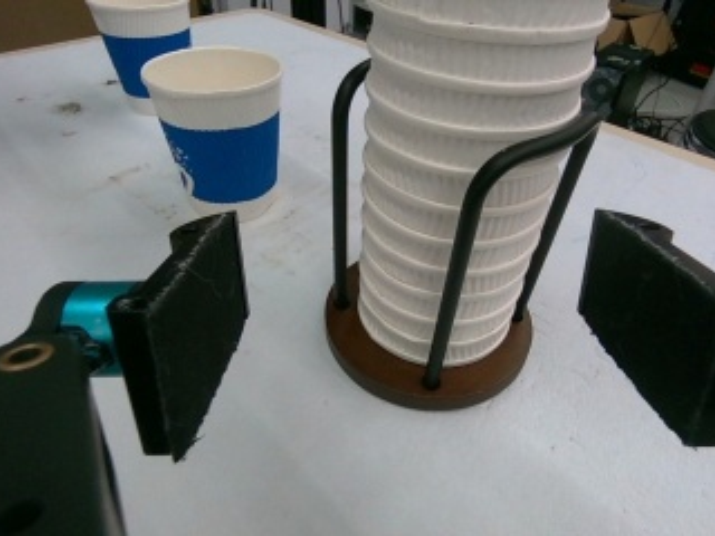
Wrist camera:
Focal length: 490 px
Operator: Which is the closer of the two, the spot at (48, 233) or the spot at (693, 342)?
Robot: the spot at (693, 342)
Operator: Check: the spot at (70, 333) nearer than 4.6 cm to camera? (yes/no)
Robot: no
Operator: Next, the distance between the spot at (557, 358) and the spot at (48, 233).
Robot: 31.0 cm
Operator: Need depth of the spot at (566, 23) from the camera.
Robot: 13.1 cm
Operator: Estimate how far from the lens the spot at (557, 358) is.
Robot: 24.2 cm
